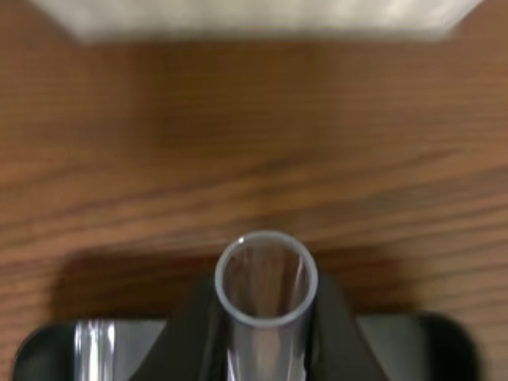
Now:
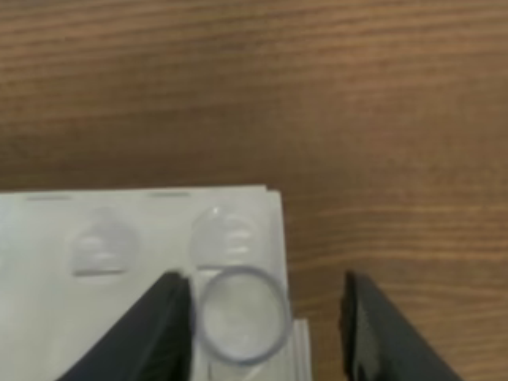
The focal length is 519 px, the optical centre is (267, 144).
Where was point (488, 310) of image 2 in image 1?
out of view
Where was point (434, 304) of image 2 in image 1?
out of view
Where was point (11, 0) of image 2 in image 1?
out of view
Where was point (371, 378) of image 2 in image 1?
on the gripper
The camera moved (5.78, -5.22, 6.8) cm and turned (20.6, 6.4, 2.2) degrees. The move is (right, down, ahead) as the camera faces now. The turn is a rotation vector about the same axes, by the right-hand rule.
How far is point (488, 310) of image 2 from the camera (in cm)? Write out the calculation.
Same point in image 1: out of view, so can't triangulate
Estimated depth ≈ 22.5 cm
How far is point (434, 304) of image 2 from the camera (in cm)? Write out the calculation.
Same point in image 1: out of view, so can't triangulate
Estimated depth ≈ 22.3 cm
